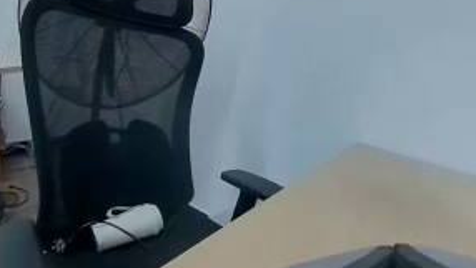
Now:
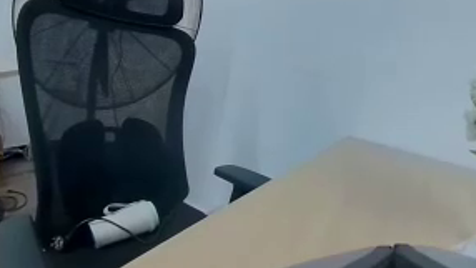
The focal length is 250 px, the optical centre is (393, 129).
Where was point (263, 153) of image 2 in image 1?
[270, 159]
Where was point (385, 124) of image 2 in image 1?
[394, 131]
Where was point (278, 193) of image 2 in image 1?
[290, 203]
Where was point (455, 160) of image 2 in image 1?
[463, 169]
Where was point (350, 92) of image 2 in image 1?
[359, 98]
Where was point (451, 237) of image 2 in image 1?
[466, 251]
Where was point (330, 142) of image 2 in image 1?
[338, 148]
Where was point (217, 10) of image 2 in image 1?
[225, 12]
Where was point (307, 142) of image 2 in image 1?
[314, 147]
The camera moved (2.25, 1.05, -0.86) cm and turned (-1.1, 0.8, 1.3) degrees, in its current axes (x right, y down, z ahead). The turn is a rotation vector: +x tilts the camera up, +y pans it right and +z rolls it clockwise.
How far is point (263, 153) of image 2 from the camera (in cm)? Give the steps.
Match in image 1: (270, 159)
Lens distortion: too large to triangulate
Depth ≈ 111.1 cm
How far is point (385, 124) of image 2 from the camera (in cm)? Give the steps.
Match in image 1: (394, 131)
Lens distortion: small
With the camera's turn undone = (394, 131) rotated by (1.1, -0.8, -1.3) degrees = (391, 126)
Shift in x = 391 - 385 = 6 px, too small to triangulate
Depth ≈ 105.8 cm
